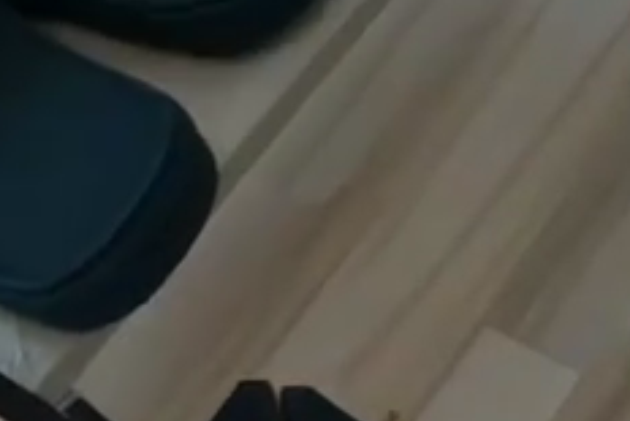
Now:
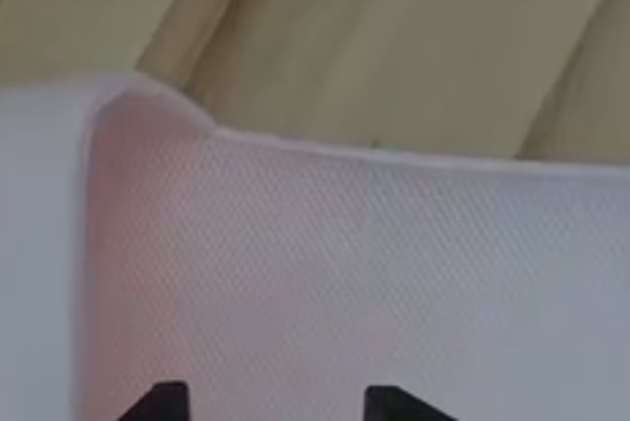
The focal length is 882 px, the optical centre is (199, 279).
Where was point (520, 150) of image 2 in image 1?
out of view
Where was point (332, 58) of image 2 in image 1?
out of view
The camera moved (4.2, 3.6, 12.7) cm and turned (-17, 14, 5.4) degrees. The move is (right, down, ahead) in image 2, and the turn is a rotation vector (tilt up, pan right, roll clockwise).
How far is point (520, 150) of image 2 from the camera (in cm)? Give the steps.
Match in image 1: out of view, so can't triangulate
Depth ≈ 20.0 cm
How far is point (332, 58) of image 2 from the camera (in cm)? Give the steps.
Match in image 1: out of view, so can't triangulate
Depth ≈ 21.3 cm
